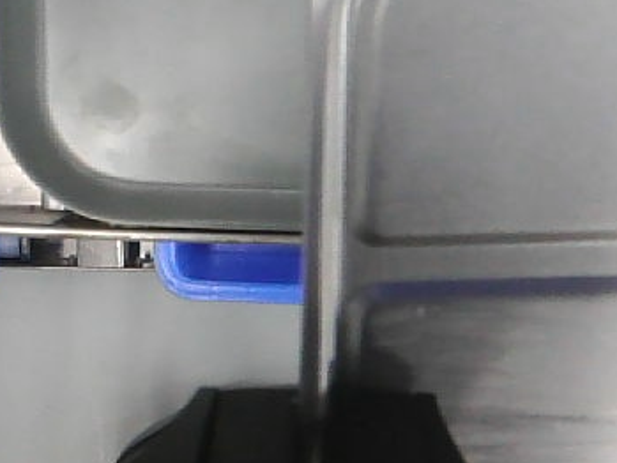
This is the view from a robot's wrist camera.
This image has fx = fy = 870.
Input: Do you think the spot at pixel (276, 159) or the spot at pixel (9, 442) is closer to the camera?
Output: spot at pixel (276, 159)
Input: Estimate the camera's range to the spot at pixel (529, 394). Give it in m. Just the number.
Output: 0.134
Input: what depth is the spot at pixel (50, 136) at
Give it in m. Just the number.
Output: 0.241
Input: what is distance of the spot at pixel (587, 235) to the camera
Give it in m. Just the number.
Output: 0.129
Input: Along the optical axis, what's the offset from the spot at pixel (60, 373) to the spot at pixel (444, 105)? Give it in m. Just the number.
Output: -0.888
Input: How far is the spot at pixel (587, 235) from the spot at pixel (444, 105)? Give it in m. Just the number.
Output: 0.030
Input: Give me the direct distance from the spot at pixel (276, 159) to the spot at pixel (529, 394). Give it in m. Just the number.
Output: 0.135
